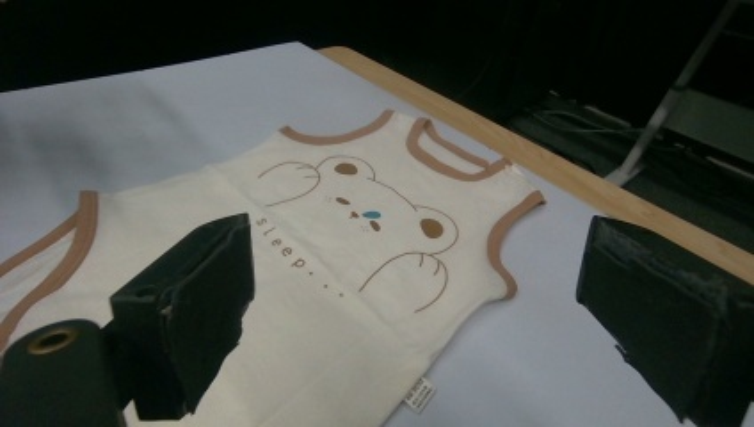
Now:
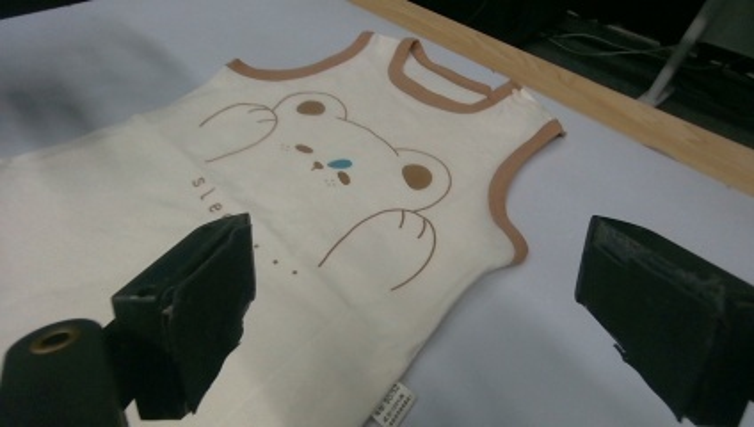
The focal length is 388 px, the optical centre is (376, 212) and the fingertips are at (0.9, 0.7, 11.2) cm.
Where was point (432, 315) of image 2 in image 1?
[446, 331]
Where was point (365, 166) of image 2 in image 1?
[391, 217]
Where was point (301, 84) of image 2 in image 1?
[338, 149]
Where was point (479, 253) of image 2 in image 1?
[480, 288]
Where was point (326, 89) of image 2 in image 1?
[357, 155]
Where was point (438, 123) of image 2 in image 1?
[447, 188]
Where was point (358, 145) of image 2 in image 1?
[385, 200]
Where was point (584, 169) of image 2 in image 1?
[560, 231]
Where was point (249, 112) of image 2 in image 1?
[297, 169]
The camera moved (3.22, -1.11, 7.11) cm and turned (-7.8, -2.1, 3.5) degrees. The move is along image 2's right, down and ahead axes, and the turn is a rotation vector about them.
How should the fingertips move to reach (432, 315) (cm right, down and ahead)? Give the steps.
In image 1: (446, 331)
Lens distortion: small
With the camera's turn undone = (446, 331) rotated by (7.8, 2.1, -3.5) degrees = (464, 271)
Parallax in y = 271 − 315 = -44 px
Pixels from centre = 271 − 212 = 59 px
Depth = (focal length × move down − pixels from centre × move ahead) / parallax = (388 × (-1.11) − 59 × 7.11) / (-44) = (-430.68 − 419.49) / (-44) = -850.17 / (-44) = 19.3 cm
Right of the camera = (x − centre x) × depth / focal length = (432 − 376) × 19.3 / 388 = 2.8 cm
Down from the camera = (y − centre y) × depth / focal length = (315 − 212) × 19.3 / 388 = 5.1 cm
Offset = (right, down, depth) − fingertips = (2.8, 5.1, 19.3) − (0.9, 0.7, 11.2) = (1.9, 4.4, 8.1) cm
If I closed now, would that point be between the fingertips? no
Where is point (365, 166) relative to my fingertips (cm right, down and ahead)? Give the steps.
In image 1: (391, 217)
Lens distortion: small
With the camera's turn undone = (391, 217) rotated by (7.8, 2.1, -3.5) degrees = (404, 163)
Parallax in x = 404 − 365 = 39 px
Pixels from centre = 404 − 376 = 28 px
Depth = (focal length × move right − pixels from centre × move ahead) / parallax = (388 × 3.22 − 28 × 7.11) / 39 = (1249.36 − 199.08) / 39 = 1050.28 / 39 = 26.9 cm
Right of the camera = (x − centre x) × depth / focal length = (365 − 376) × 26.9 / 388 = -0.8 cm
Down from the camera = (y − centre y) × depth / focal length = (166 − 212) × 26.9 / 388 = -3.2 cm
Offset = (right, down, depth) − fingertips = (-0.8, -3.2, 26.9) − (0.9, 0.7, 11.2) = (-1.7, -3.9, 15.7) cm
If I closed now, would that point be between the fingertips? no
